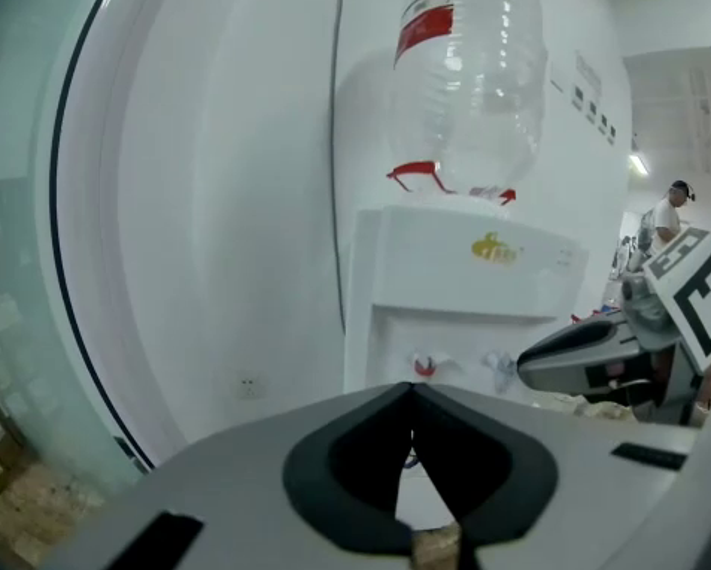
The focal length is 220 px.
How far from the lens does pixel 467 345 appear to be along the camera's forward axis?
0.28 m

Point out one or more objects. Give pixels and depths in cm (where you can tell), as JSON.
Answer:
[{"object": "blue tap", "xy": [503, 369], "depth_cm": 23.5}, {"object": "person", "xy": [668, 211]}, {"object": "red tap", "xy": [428, 369], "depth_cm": 23.6}]

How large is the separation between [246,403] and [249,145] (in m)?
0.64

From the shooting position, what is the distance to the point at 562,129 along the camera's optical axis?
49.0 cm

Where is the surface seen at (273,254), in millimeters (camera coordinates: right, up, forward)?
(-178, 64, 484)

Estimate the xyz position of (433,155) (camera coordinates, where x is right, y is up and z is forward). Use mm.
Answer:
(96, 171, 256)

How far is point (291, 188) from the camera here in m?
0.45

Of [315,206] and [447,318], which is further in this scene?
[315,206]

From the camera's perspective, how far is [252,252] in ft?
1.55

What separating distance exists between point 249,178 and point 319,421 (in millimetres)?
480

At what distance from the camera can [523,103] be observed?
0.21 m

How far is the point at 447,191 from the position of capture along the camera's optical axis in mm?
271

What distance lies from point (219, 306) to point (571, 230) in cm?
124.7

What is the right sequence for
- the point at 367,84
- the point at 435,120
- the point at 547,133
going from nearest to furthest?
the point at 435,120
the point at 367,84
the point at 547,133

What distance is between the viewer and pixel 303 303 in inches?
21.02

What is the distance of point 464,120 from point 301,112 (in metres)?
0.33

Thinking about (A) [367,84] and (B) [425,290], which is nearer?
(B) [425,290]

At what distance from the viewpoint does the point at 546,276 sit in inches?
7.95
